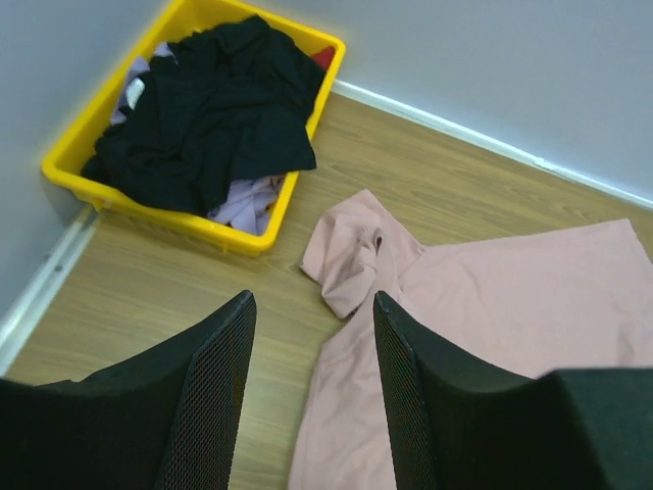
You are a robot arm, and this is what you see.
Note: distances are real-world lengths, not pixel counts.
**Question:** How much distance lies between pixel <148, 56> and pixel <13, 173>, point to point?
**Answer:** 226 millimetres.

**Question:** What's the distance to pixel <425, 435> from the camera position?
**Answer:** 67 millimetres.

**Question:** checking depth order, pixel <13, 173> or pixel <358, 81> nearer the camera?
**Answer:** Pixel <13, 173>.

**Question:** Determine whether pixel <148, 56> is positioned farther from the camera than pixel <7, 362>.
**Answer:** Yes.

**Question:** I want to know how far pixel <416, 127> is from the camera.
**Answer:** 637 millimetres.

